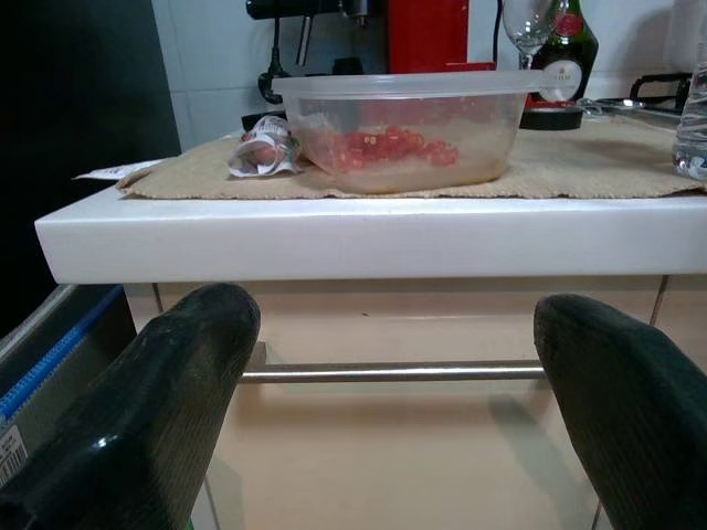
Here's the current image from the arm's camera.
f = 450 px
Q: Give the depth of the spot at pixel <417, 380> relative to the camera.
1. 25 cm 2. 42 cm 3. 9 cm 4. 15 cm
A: 1
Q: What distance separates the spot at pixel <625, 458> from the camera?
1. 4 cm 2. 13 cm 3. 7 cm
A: 3
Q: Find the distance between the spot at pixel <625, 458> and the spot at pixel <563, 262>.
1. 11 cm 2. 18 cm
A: 2
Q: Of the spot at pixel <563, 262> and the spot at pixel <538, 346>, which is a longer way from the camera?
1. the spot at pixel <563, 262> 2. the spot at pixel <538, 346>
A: 1
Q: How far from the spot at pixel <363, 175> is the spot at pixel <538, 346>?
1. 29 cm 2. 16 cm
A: 2
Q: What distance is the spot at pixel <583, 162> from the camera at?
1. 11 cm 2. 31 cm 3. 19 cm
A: 2
